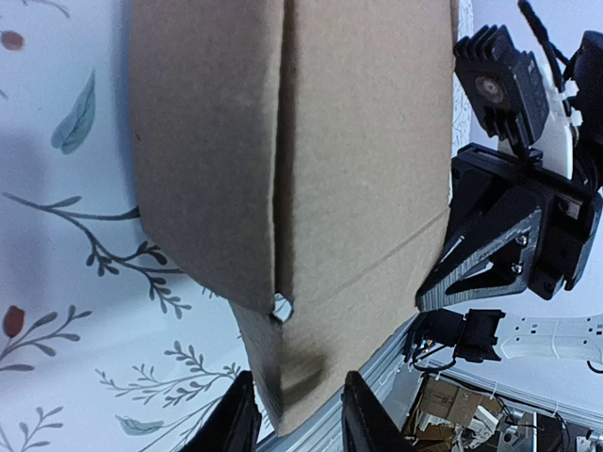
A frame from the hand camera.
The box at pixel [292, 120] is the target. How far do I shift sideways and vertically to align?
0.1 centimeters left; 8.0 centimeters up
